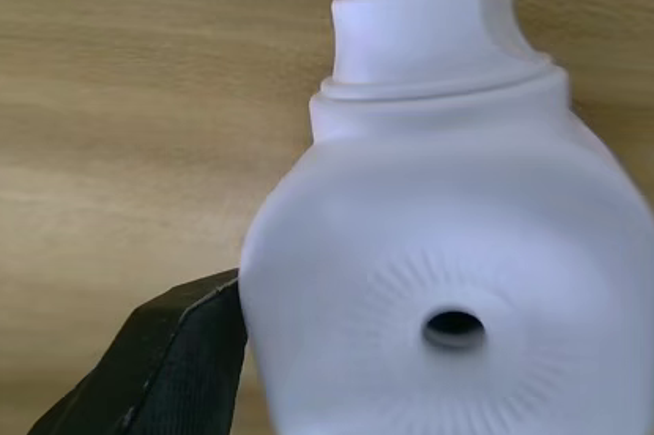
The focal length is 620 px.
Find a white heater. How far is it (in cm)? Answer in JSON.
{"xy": [457, 331], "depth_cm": 8.6}
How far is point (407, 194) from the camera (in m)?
0.078
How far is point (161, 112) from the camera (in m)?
0.114
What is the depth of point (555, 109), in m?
0.083
